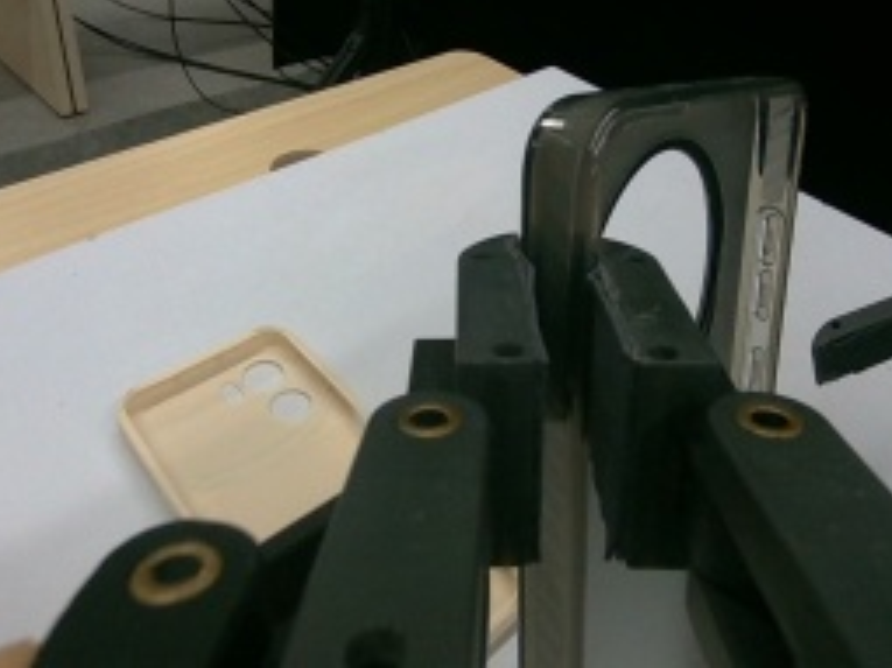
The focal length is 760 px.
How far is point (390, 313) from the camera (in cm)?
38.2
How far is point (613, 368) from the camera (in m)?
0.084
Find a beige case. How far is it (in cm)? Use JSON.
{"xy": [246, 424], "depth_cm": 31.5}
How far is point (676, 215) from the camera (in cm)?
49.4
